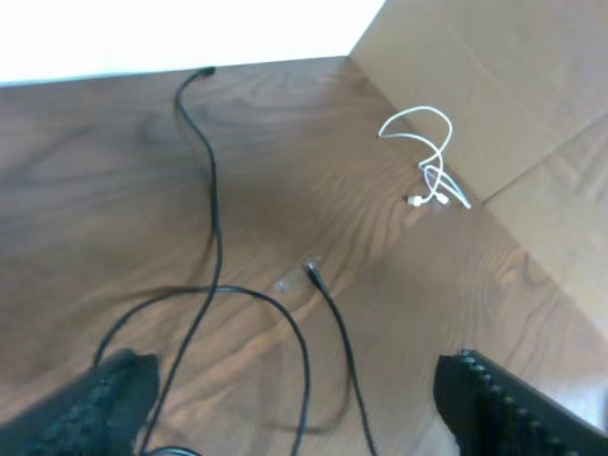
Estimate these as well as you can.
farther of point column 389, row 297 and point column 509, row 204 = point column 509, row 204
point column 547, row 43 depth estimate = 65.4 cm
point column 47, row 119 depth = 38.3 cm
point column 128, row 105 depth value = 45.1 cm
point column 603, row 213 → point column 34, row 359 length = 81.4 cm
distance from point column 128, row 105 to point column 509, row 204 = 67.6 cm
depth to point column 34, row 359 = 27.3 cm
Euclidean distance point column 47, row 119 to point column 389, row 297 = 41.2 cm
